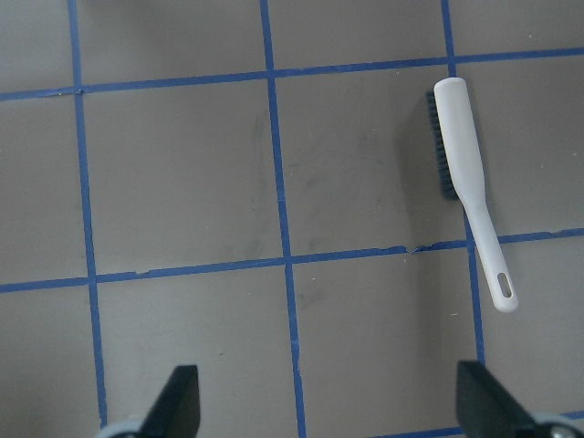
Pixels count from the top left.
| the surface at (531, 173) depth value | 21.7 in |
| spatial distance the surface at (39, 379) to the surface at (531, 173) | 26.8 in |
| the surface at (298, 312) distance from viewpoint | 21.1 in |
